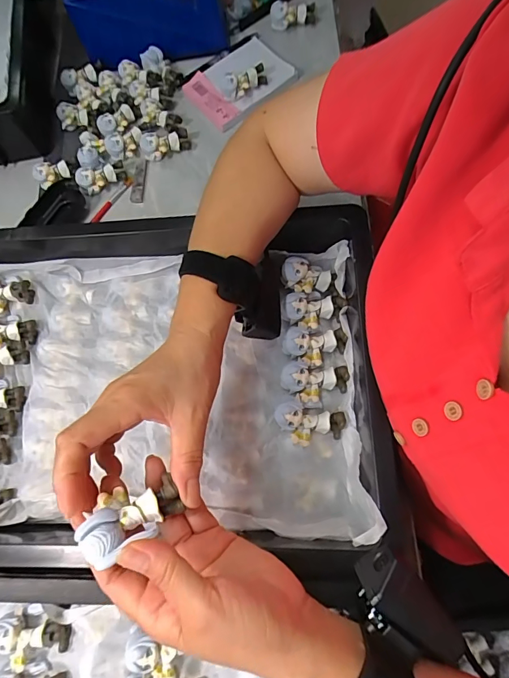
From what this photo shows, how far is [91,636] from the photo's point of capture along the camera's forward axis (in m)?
0.308

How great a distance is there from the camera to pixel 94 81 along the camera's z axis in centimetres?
54.5

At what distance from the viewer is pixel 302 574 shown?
0.285 meters

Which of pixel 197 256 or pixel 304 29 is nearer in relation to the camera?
pixel 197 256

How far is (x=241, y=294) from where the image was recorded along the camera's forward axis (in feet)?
1.050

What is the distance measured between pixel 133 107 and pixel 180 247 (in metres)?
0.240

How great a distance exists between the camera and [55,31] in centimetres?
55.6

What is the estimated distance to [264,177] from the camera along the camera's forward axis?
1.060 ft

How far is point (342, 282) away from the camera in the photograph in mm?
399

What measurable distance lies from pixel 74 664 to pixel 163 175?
0.517 metres

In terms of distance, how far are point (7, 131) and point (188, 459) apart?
48.3 cm

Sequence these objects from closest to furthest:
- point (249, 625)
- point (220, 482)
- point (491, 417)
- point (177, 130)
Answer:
point (249, 625)
point (491, 417)
point (220, 482)
point (177, 130)

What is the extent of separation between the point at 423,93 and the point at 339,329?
0.708 feet

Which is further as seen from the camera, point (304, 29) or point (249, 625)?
point (304, 29)

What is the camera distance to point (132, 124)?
0.526m

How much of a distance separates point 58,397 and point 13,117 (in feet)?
1.123

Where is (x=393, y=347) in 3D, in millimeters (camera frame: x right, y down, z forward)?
(96, 6, 274)

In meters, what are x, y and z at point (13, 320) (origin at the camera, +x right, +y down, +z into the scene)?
(-0.268, -0.021, 0.443)

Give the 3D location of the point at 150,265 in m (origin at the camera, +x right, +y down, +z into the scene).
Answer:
(-0.116, -0.082, 0.445)

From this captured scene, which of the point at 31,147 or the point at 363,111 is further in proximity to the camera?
the point at 31,147

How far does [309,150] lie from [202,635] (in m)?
0.324

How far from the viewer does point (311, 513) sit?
35.0 centimetres

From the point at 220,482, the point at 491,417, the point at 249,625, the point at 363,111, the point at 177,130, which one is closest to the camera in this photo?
the point at 249,625
